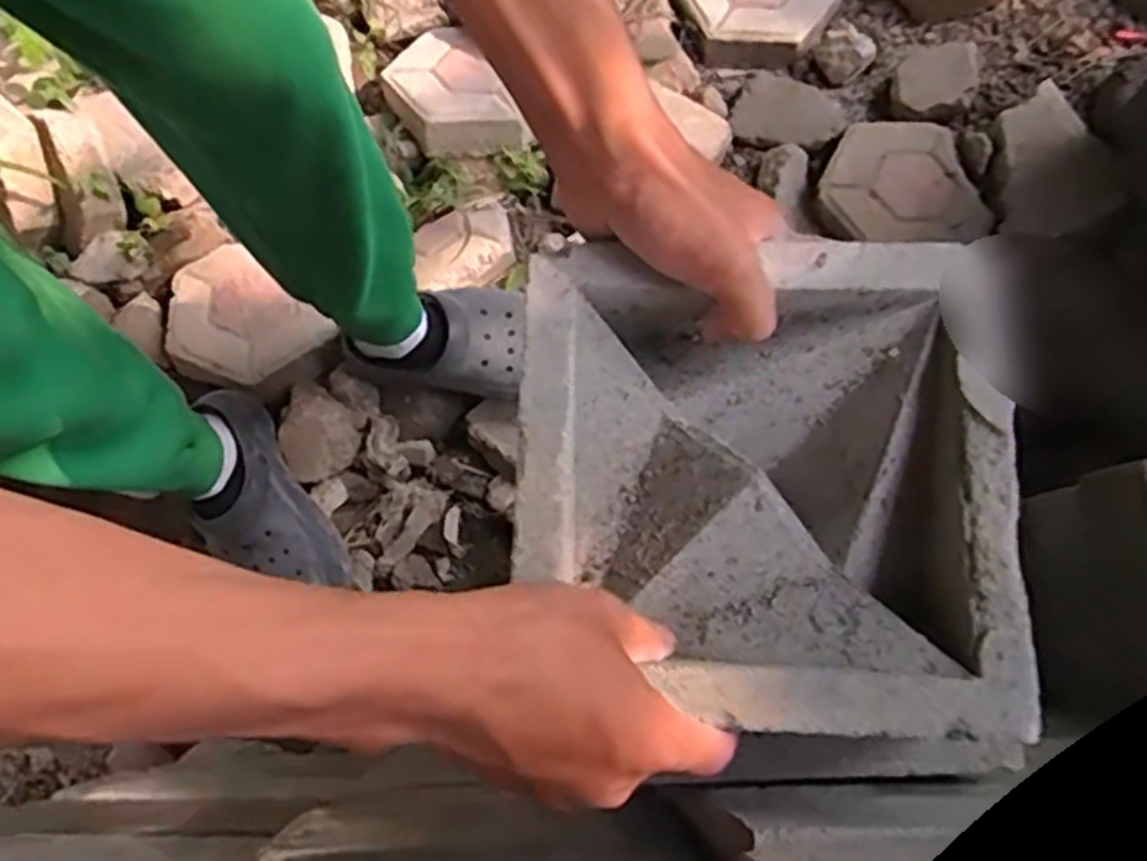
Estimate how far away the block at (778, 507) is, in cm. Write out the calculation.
Edge pixels: (774, 241), (774, 777)
True span ≈ 22.7 cm
Apparent span = 777 - 241 = 536 px
Focal length ≈ 870 px
Depth = focal length * true span / apparent span = 870 * 22.7 / 536 = 36.8 cm
